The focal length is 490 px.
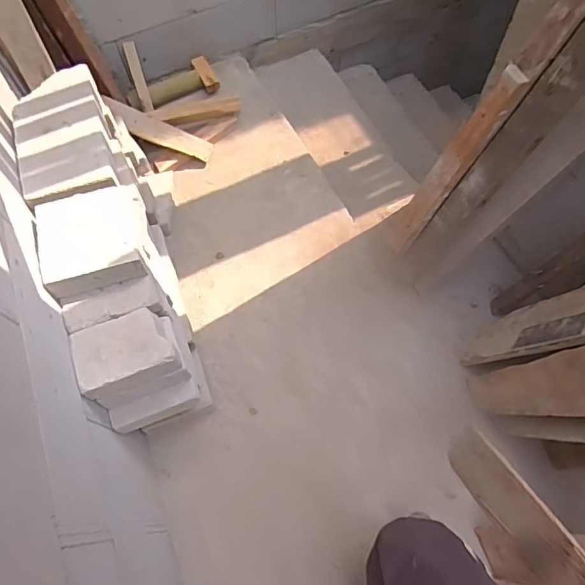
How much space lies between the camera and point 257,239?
1.627m

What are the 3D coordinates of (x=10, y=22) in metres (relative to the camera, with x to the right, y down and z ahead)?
(-0.680, -0.651, 1.186)

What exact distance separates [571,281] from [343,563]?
920 millimetres

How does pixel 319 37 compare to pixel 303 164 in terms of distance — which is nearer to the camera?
pixel 303 164

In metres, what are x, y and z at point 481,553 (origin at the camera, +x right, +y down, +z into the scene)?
(0.470, 0.649, 1.223)

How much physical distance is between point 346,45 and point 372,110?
12.19 inches

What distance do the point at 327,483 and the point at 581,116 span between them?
3.528 feet

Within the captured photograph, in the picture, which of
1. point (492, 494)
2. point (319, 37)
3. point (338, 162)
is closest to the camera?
point (492, 494)

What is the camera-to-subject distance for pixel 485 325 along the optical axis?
4.837 feet

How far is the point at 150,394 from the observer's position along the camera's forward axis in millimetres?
1088

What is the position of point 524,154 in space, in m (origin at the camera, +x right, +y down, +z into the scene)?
(0.476, -0.283, 1.010)

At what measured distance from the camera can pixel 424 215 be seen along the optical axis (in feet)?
4.045

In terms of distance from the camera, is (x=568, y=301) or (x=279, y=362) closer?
(x=568, y=301)

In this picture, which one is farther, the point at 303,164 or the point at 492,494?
the point at 303,164

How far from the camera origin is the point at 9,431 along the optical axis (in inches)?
26.37

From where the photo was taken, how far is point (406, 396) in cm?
144.8

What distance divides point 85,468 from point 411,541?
561 mm

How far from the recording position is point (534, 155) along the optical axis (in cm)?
114.2

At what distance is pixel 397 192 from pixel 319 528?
3.785ft

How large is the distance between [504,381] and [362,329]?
1.476 feet

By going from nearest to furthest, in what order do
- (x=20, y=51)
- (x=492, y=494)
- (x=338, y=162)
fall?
(x=492, y=494) < (x=20, y=51) < (x=338, y=162)

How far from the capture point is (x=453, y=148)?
106.8cm

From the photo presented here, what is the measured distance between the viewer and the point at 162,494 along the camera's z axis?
1.278 metres
